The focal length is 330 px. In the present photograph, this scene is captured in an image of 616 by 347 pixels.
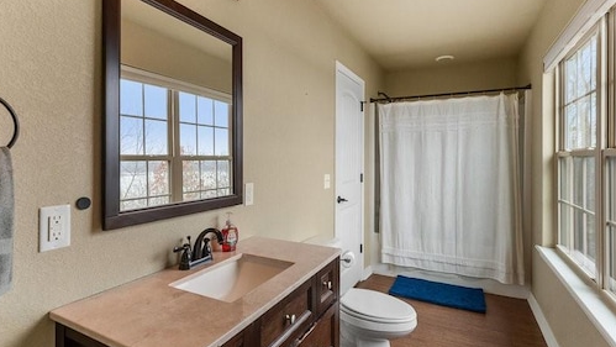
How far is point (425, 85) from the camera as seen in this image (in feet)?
13.3

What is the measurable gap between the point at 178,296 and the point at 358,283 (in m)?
2.63

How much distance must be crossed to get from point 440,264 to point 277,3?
9.35 ft

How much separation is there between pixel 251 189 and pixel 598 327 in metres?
1.66

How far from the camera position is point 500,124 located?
10.2ft

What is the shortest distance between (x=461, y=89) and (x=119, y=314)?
399cm

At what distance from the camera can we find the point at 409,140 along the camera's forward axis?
3.46m

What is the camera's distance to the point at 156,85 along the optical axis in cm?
121

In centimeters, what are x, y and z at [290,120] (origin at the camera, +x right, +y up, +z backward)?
(-11, 34, -212)

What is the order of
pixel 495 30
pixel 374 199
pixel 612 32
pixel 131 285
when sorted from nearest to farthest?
pixel 131 285 → pixel 612 32 → pixel 495 30 → pixel 374 199

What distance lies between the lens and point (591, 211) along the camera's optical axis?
1.84 m

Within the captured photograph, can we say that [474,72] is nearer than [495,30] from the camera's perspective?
No

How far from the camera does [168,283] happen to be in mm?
1157

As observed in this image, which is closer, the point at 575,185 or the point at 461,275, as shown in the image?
the point at 575,185

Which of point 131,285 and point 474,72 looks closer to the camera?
point 131,285

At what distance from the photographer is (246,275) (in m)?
1.46

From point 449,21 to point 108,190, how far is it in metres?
2.84

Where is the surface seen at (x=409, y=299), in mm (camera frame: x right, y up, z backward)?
(913, -1136, -3088)

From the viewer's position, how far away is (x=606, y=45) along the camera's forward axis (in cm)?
160

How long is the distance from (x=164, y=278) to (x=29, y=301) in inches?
15.3

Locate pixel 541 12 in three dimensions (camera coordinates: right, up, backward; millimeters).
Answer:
(1806, 1249, -2569)

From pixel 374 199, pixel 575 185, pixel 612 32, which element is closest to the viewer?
pixel 612 32

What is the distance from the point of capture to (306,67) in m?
2.31
